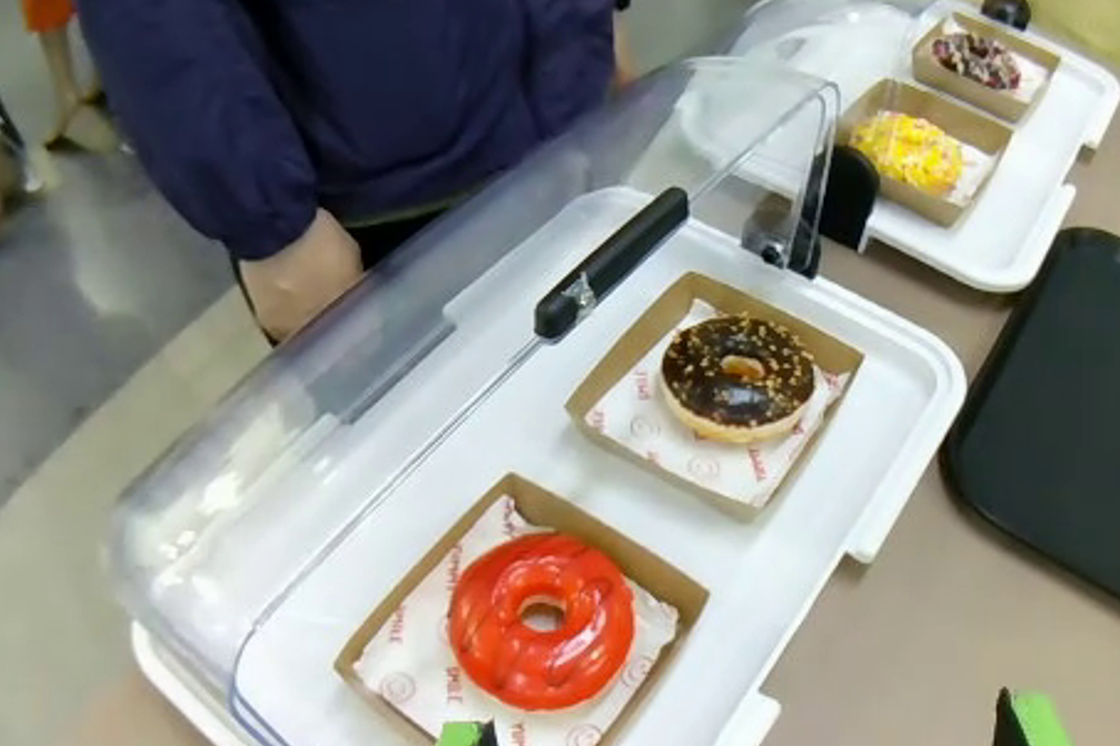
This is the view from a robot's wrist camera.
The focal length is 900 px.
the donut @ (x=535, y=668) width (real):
3.6 inches
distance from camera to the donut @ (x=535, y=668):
16.0 inches
